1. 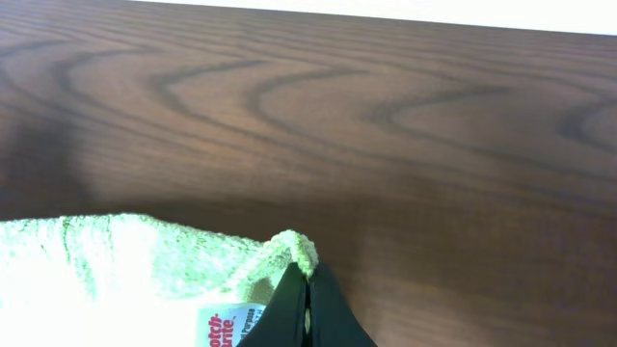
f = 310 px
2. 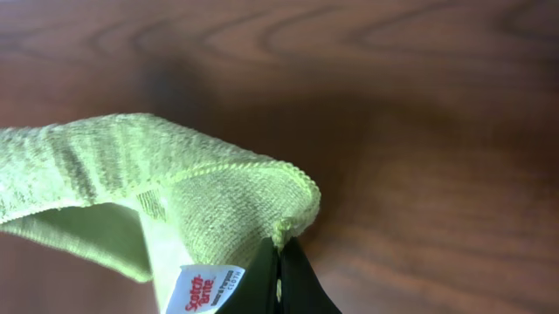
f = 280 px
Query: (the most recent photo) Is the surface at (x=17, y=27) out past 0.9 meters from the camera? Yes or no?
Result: no
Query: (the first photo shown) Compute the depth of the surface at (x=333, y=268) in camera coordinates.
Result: I'd estimate 0.200 meters.
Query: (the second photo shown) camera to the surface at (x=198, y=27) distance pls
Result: I'd estimate 0.372 meters.
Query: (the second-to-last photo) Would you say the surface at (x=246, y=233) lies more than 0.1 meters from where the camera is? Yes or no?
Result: yes
